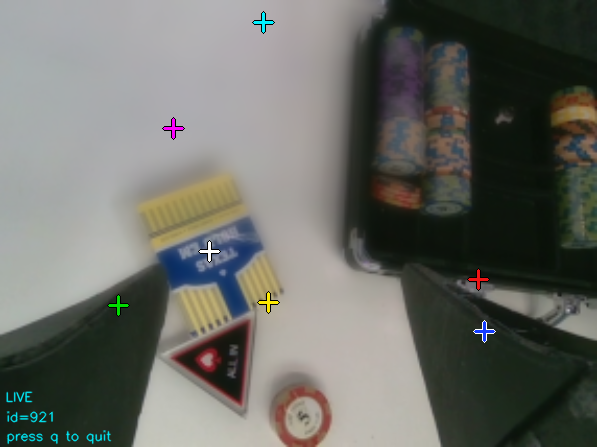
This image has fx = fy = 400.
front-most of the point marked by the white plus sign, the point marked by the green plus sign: the point marked by the green plus sign
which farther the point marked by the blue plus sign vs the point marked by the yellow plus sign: the point marked by the yellow plus sign
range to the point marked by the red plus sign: 12.0 in
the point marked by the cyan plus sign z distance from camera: 13.1 in
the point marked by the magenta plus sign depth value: 11.5 in
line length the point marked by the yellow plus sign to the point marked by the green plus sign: 7.4 in
